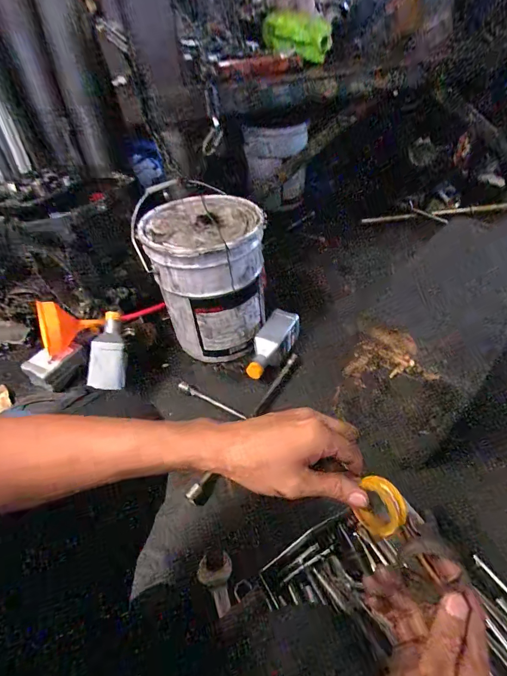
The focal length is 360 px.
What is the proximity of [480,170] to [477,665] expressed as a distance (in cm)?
175.2

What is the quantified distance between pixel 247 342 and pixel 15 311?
29.49 inches

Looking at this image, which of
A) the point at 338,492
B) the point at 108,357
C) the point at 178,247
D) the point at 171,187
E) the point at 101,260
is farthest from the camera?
the point at 101,260

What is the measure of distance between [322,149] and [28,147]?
2.805 feet

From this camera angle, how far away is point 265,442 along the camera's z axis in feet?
0.988

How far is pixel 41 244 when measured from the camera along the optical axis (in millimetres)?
1034

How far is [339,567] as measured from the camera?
0.568 meters

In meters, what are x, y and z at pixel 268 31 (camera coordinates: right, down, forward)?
(0.046, -0.882, 1.052)

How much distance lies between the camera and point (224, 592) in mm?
618

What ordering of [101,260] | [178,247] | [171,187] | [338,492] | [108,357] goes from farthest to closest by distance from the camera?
1. [101,260]
2. [171,187]
3. [108,357]
4. [178,247]
5. [338,492]

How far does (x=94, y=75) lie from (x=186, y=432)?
750 millimetres

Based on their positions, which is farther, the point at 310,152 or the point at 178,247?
the point at 310,152

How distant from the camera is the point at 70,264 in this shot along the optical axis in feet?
3.601

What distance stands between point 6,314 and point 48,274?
0.201 m

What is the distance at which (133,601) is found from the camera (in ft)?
1.994

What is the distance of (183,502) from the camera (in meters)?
0.745

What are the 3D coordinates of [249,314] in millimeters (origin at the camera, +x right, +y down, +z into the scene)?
(-8, -62, 972)

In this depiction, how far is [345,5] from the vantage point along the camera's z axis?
119.3 centimetres

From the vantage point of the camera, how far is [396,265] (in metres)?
1.119

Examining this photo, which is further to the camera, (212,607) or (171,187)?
(171,187)

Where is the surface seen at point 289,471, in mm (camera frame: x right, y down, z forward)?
(31, 111, 296)

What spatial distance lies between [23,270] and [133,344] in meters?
0.402
